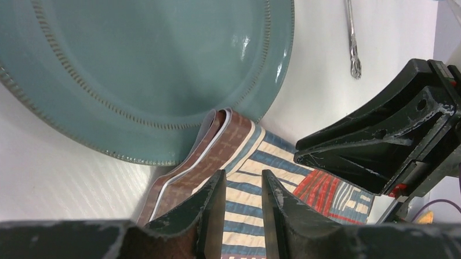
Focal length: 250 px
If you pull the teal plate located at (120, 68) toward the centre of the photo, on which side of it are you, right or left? right
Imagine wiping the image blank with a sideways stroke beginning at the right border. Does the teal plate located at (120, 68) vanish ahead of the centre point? no
